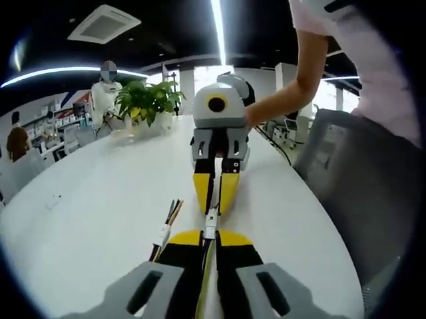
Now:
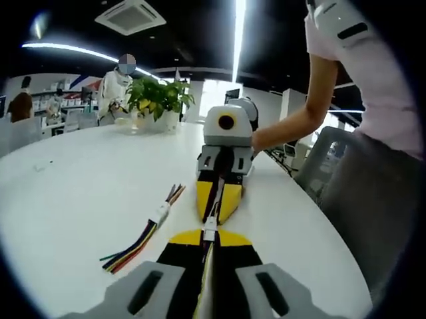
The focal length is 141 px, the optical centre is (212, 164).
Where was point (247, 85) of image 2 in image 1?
[238, 65]
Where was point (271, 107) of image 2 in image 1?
[265, 85]
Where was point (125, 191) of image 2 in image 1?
[132, 213]
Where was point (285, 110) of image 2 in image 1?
[280, 84]
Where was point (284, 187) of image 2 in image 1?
[282, 180]
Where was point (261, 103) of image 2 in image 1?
[254, 81]
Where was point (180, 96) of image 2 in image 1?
[168, 95]
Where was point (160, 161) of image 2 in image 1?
[159, 172]
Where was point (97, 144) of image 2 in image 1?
[98, 164]
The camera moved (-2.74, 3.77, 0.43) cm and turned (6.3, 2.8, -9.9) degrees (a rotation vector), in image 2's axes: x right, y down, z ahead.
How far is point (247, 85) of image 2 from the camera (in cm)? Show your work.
Same point in image 1: (238, 65)
Lens distortion: too large to triangulate
Depth by eye ≈ 469.5 cm
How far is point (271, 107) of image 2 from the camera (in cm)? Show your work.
Same point in image 1: (265, 85)
Lens distortion: too large to triangulate
Depth by eye ≈ 471.7 cm
